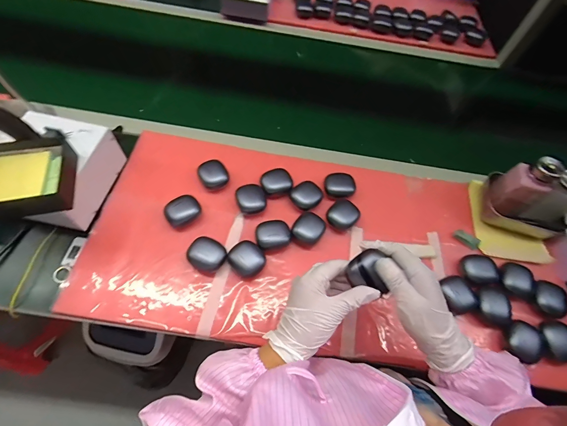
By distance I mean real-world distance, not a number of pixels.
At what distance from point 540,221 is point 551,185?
0.090 metres

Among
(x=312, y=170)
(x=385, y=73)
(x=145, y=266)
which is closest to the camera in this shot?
(x=145, y=266)

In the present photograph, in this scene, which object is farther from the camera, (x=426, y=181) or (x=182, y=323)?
(x=426, y=181)

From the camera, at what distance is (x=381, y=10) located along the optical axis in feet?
2.794

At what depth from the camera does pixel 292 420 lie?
0.665 ft

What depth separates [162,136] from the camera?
0.583 meters

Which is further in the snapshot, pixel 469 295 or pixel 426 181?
pixel 426 181

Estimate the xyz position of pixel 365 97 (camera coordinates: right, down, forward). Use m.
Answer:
(0.266, -0.374, 0.969)

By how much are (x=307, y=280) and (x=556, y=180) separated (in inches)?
16.91

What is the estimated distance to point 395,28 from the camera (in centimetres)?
83.8

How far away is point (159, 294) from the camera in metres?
0.448

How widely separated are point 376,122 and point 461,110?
0.254 m

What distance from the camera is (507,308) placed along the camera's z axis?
0.464 m

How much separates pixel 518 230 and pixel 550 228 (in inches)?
1.77

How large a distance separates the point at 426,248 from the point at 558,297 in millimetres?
207

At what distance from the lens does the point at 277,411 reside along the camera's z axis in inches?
8.11

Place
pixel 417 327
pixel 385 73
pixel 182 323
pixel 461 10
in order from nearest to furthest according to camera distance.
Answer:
pixel 417 327, pixel 182 323, pixel 461 10, pixel 385 73

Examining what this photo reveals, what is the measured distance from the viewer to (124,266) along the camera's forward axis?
0.469 meters

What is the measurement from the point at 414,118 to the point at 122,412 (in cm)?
137.9

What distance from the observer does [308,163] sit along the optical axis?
22.73 inches

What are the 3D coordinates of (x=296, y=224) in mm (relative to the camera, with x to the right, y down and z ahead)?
(23, 20, 503)

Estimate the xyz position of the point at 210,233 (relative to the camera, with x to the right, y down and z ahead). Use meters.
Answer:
(-0.123, 0.035, 0.499)

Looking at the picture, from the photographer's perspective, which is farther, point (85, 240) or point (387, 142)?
point (387, 142)
